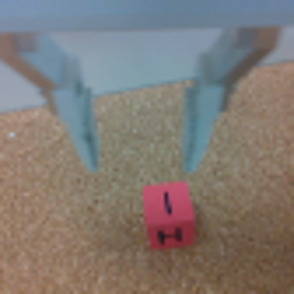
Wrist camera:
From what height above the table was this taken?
266 millimeters.
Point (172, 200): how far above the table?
36 millimeters.
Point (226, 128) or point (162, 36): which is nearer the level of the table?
Point (226, 128).
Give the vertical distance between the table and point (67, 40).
29 millimeters.
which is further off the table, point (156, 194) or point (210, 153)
Point (156, 194).
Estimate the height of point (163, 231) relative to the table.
25 millimeters.
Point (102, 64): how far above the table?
15 millimeters.
